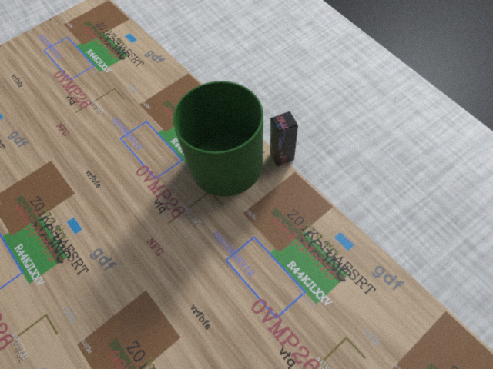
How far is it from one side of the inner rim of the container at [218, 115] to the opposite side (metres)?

0.064 meters

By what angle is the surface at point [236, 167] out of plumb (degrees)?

1°

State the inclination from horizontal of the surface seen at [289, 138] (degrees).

90°

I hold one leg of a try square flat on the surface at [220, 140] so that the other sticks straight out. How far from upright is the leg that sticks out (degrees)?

0°

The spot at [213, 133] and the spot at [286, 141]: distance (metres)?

0.075 meters

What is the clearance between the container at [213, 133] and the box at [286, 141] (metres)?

0.007 meters

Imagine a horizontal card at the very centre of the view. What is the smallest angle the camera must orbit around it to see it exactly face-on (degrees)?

29°

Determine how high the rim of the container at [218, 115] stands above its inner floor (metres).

0.067 meters

